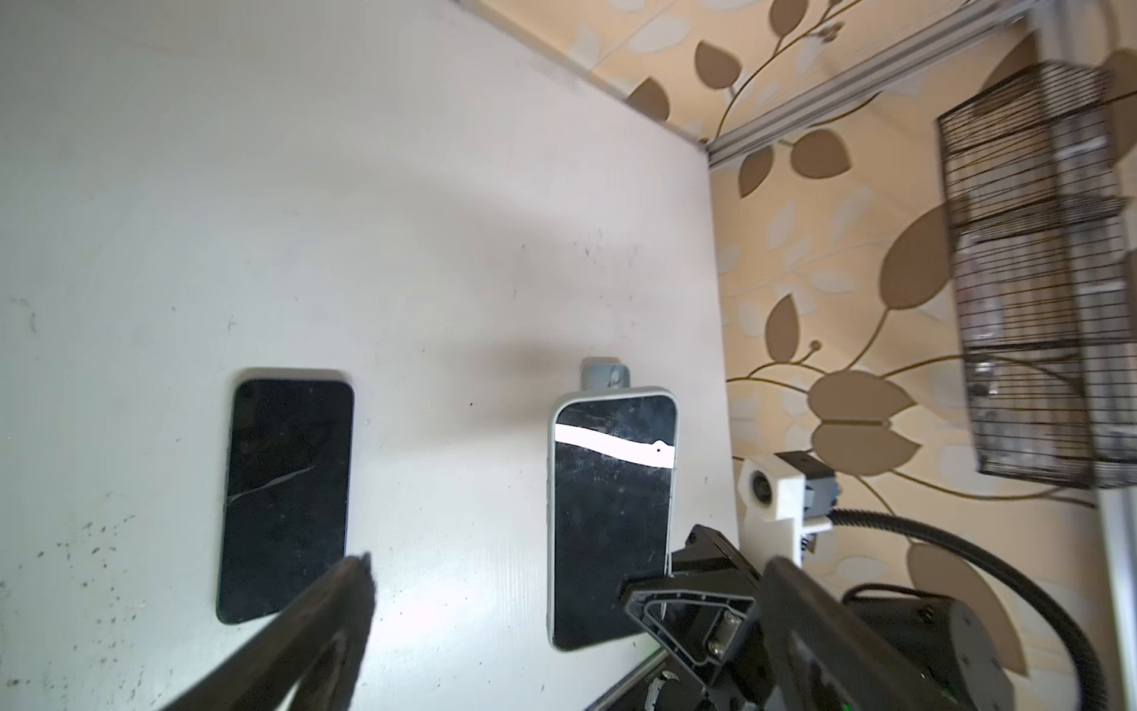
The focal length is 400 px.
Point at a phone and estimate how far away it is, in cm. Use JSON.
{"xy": [613, 433], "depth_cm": 22.6}
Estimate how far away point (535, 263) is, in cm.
44.1
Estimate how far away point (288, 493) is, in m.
0.276
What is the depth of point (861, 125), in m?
0.606
